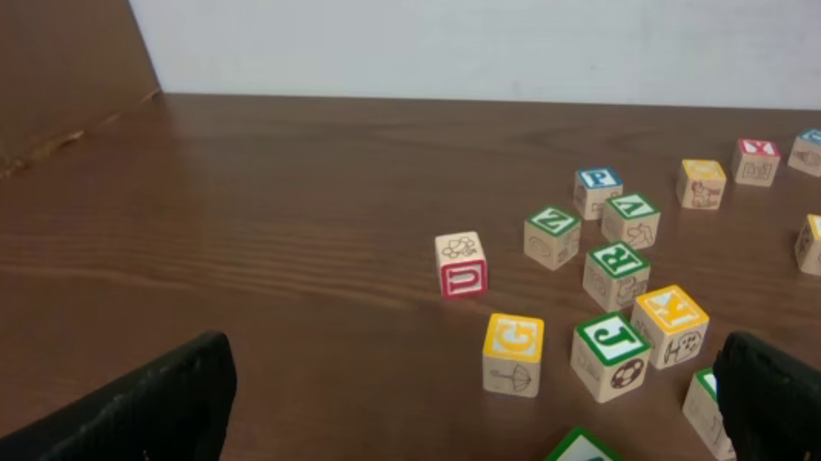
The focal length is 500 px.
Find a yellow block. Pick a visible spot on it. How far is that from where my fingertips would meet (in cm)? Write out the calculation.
Where the fingertips would meet: at (466, 361), depth ≈ 9.5 cm
Yellow block: at (514, 340), depth ≈ 26.4 cm
Forward = object depth − fingertip depth = 26.4 − 9.5 = 16.9 cm
Right of the fingertips ≈ 2.4 cm
Down from the fingertips ≈ 4.8 cm
Distance = √(forward² + right² + down²) = √(16.9² + 2.4² + 4.8²) = 17.7 cm
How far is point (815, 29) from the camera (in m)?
0.525
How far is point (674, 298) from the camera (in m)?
0.286
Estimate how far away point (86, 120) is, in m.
0.572
